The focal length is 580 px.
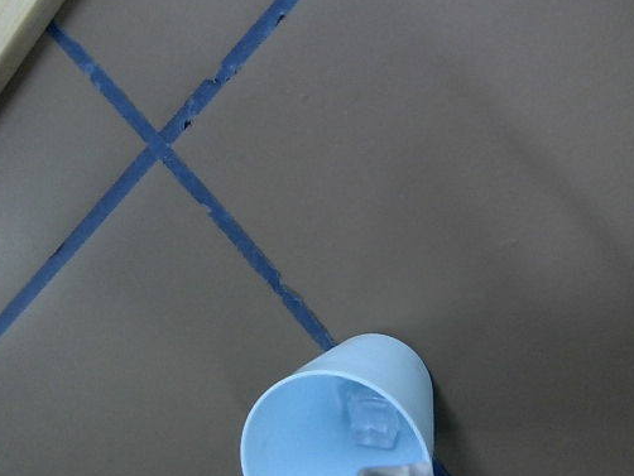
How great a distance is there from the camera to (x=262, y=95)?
0.30 m

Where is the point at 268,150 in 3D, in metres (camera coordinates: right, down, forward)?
(-0.025, -0.046, 0.306)

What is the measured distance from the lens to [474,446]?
0.29 metres

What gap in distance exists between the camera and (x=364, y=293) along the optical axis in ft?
0.99

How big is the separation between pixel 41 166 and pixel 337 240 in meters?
0.19

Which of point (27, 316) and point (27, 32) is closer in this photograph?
point (27, 32)

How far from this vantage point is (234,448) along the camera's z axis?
341 mm

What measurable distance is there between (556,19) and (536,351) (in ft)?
0.51

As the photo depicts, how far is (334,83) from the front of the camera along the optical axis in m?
0.29

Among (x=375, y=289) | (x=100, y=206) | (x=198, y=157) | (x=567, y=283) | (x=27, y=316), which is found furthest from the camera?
(x=27, y=316)

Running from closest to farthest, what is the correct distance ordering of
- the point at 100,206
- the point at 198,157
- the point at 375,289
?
the point at 375,289
the point at 198,157
the point at 100,206

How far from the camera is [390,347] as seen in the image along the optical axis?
280 mm

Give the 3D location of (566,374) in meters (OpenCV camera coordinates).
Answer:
(0.119, 0.065, 0.275)

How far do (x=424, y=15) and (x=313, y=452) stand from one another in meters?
0.21

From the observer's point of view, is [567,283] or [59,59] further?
[59,59]

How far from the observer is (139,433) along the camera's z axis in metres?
0.36

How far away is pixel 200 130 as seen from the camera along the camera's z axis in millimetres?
317

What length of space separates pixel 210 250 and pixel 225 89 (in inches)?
3.47

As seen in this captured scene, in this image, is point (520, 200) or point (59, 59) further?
point (59, 59)

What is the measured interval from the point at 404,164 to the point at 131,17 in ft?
0.56

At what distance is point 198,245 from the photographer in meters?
0.33

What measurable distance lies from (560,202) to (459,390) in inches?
4.16

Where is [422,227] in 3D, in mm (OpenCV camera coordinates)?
(52, -5, 286)
